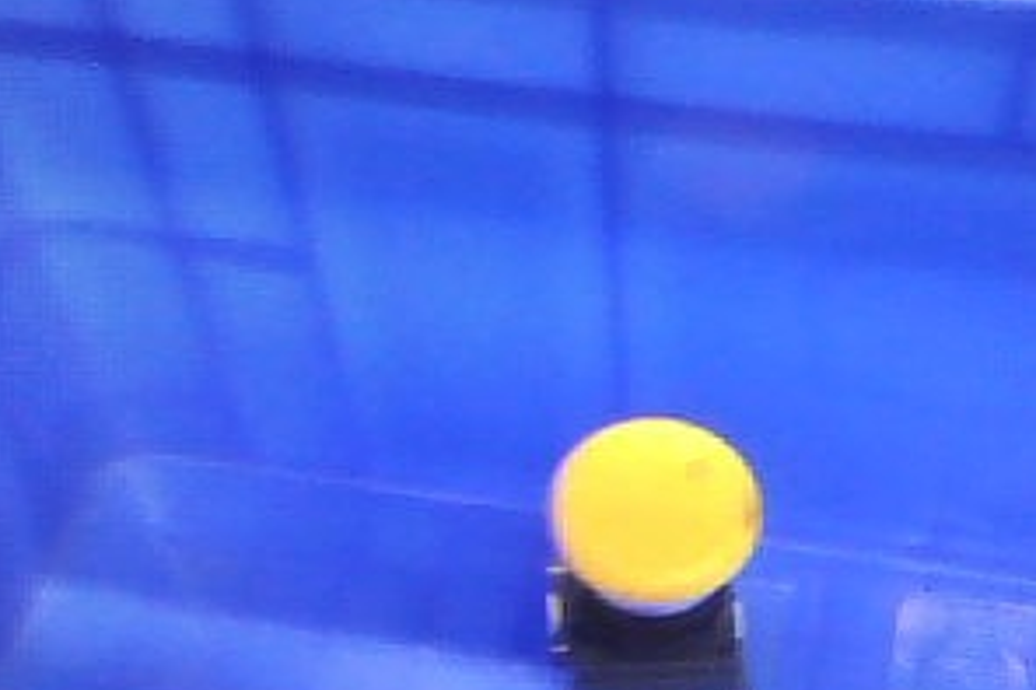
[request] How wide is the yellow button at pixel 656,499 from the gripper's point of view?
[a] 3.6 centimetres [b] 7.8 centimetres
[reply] [a] 3.6 centimetres
